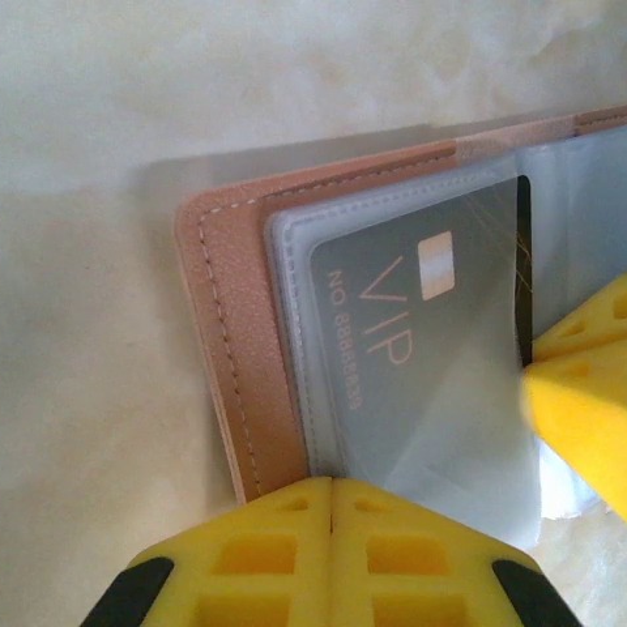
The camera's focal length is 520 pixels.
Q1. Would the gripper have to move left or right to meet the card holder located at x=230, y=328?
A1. Left, as far as I can tell.

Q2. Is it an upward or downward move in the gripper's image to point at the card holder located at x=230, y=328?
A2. The answer is up.

